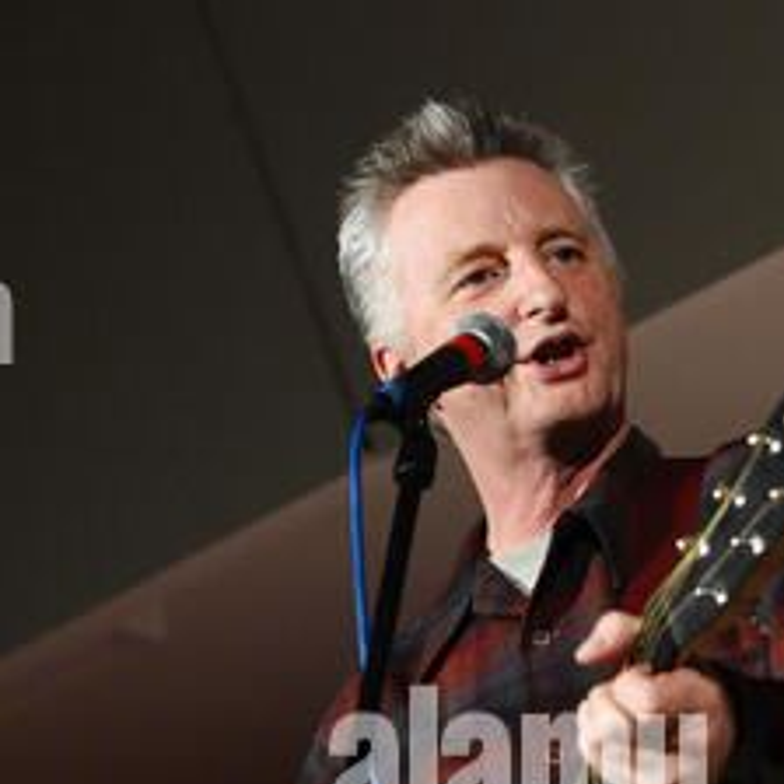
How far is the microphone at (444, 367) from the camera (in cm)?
294.9
